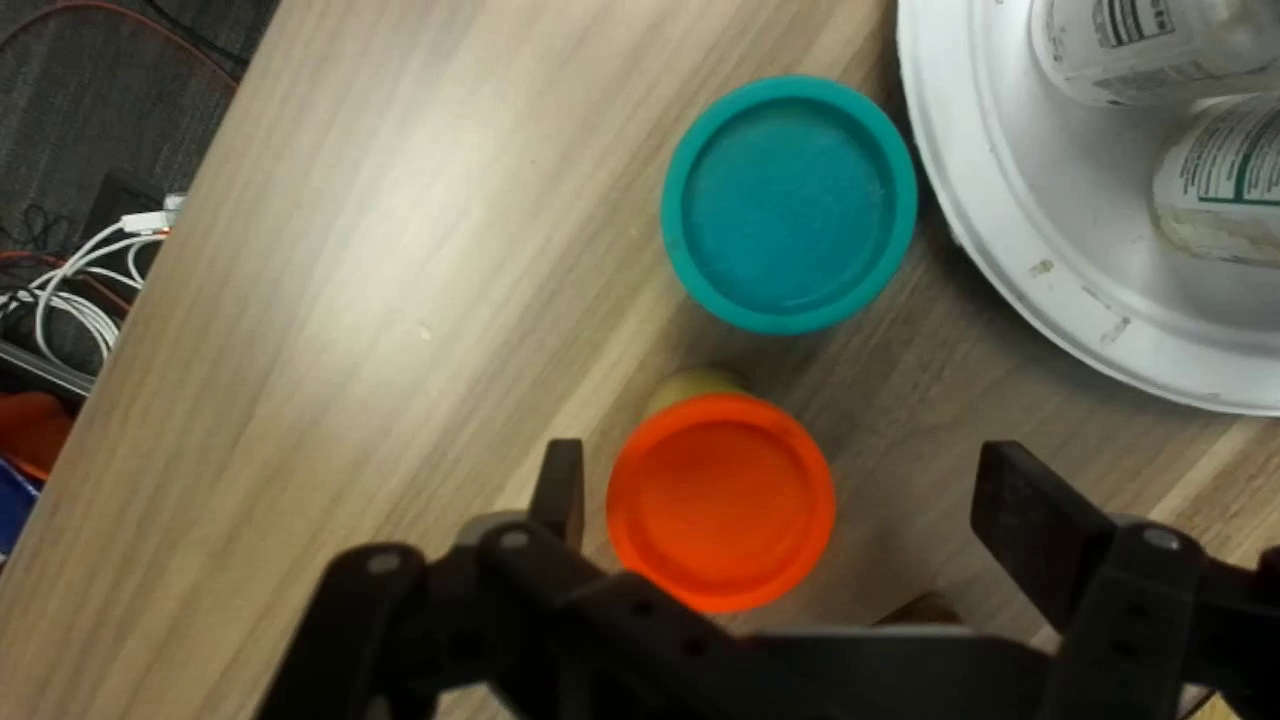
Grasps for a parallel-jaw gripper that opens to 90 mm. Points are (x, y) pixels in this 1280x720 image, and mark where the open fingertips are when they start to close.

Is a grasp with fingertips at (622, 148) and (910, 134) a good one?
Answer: Yes

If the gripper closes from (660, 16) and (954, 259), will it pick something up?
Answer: Yes

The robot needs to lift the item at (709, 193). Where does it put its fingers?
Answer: [[764, 50], [773, 338]]

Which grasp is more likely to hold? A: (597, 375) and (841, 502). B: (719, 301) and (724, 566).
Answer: A

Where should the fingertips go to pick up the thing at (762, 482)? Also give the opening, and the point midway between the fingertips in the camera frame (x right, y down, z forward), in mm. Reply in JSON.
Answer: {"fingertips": [[571, 480], [847, 426]], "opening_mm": 73, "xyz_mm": [16, 23, 190]}

